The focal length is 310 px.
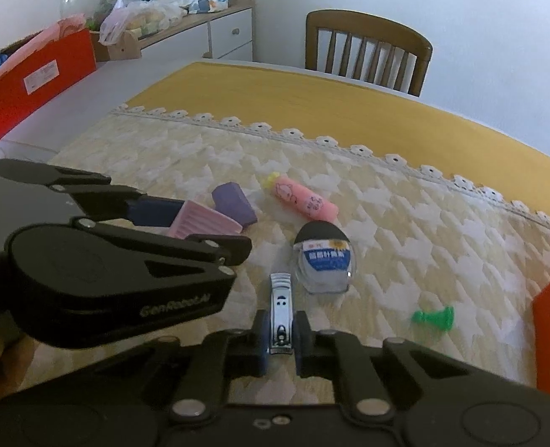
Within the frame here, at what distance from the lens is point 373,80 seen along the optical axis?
93.6 cm

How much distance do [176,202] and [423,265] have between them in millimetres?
172

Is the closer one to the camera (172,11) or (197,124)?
(197,124)

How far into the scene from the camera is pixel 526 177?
0.919ft

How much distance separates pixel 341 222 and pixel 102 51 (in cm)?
66.8

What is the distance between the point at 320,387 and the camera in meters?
0.15

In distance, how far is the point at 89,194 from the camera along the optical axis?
14.2 centimetres

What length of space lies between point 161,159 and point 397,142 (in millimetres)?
239

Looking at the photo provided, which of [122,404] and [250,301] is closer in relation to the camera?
[122,404]

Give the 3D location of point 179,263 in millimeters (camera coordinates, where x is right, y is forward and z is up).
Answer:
(-35, 110, -14)

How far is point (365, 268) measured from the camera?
20.0cm

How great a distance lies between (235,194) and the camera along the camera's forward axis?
0.736 ft

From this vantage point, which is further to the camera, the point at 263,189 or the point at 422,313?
the point at 263,189

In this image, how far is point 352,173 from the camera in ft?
0.87

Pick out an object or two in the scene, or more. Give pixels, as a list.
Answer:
- silver nail clipper [281,307]

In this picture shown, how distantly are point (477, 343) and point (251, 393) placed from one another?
5.64 inches

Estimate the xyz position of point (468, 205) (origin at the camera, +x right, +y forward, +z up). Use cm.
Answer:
(17.4, 24.3, 1.9)

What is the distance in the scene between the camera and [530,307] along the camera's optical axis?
172 mm
